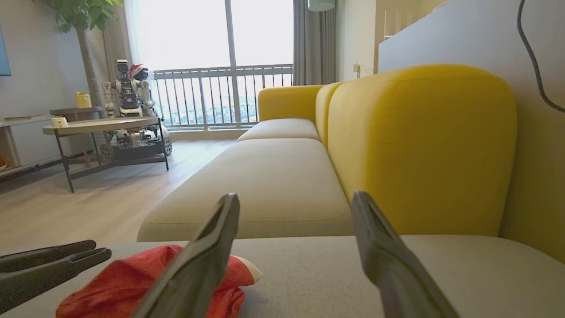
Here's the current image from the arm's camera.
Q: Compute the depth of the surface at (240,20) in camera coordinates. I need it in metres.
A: 3.917 metres
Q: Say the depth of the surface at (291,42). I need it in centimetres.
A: 389.5 centimetres
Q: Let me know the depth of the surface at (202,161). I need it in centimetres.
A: 280.6 centimetres
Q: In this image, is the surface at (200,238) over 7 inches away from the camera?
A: no
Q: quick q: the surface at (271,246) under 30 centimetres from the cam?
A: no
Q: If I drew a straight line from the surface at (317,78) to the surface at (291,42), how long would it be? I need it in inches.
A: 25.0 inches
